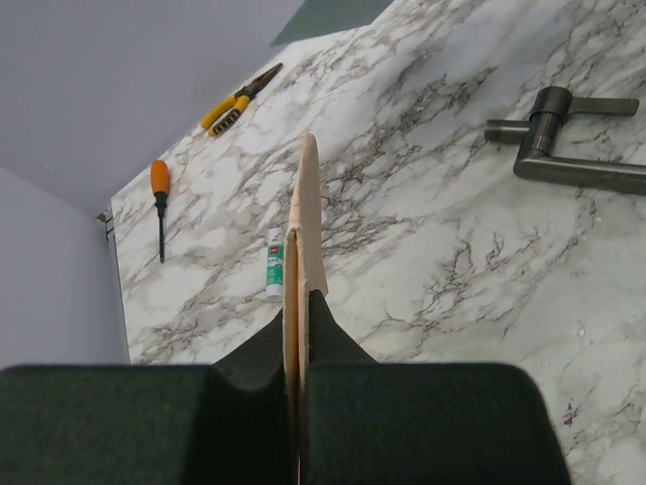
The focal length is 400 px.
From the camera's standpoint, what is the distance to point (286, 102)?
581 mm

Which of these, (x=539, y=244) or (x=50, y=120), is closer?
(x=539, y=244)

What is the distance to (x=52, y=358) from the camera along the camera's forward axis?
1.503 ft

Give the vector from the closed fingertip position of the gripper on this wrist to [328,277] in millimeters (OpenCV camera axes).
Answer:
(9, 12, 255)

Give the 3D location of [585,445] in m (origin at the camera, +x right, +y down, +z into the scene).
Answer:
(0.167, 0.127, 0.252)

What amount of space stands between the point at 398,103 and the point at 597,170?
237 millimetres

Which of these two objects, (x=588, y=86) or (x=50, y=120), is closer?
(x=588, y=86)

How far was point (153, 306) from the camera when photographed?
1.672 ft

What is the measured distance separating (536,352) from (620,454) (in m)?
0.07

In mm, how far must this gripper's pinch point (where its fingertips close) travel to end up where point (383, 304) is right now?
224

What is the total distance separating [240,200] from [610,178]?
0.40 meters

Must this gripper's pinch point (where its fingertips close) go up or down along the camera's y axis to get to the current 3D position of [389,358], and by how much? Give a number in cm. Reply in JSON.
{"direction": "down", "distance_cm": 7.6}

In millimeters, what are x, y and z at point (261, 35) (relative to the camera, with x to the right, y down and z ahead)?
(-104, -342, 635)

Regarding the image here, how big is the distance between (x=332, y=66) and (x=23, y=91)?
17.11 inches

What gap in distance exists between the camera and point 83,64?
555 millimetres

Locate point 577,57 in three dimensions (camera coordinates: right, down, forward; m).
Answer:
(0.249, -0.188, 0.387)

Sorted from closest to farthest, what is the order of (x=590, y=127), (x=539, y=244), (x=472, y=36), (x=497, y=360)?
(x=497, y=360) < (x=539, y=244) < (x=590, y=127) < (x=472, y=36)

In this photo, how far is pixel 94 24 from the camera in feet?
1.74

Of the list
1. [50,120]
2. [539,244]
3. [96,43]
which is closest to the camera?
[539,244]

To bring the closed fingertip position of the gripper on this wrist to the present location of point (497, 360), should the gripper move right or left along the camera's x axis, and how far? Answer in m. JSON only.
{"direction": "right", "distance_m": 0.136}

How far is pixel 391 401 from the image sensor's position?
32 millimetres

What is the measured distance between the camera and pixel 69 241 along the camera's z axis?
0.61 meters

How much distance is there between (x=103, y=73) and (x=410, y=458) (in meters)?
0.69

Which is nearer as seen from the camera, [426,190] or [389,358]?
[389,358]

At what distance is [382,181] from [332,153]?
0.290 feet

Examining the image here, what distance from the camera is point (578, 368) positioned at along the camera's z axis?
272mm

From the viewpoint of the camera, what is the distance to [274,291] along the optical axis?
1.350 feet
